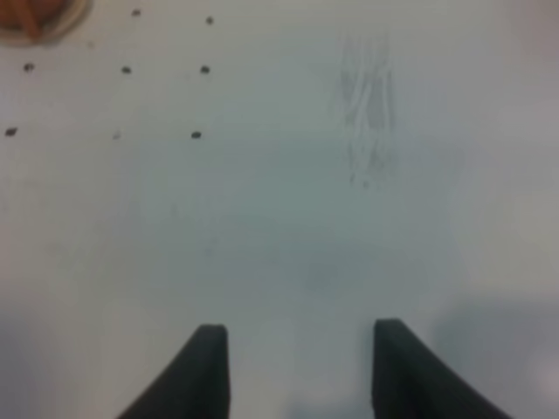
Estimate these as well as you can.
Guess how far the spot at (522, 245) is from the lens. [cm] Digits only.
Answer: 36.3
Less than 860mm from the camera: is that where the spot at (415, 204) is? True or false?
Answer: True
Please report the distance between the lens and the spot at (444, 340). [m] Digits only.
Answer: 0.332
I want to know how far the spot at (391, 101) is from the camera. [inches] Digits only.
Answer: 16.9
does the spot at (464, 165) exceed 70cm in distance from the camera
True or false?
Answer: False
